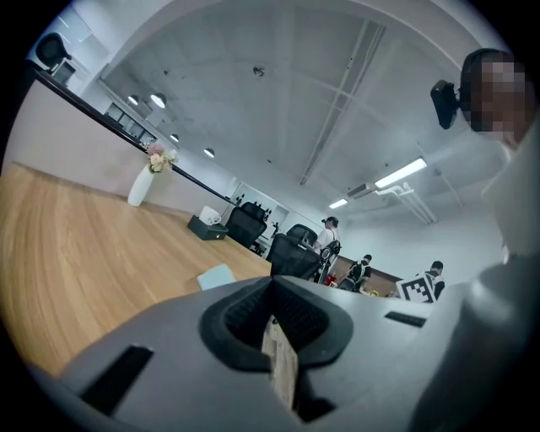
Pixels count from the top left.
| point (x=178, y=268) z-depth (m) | 0.32 |
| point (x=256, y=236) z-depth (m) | 1.59 |
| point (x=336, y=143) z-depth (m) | 2.47 |
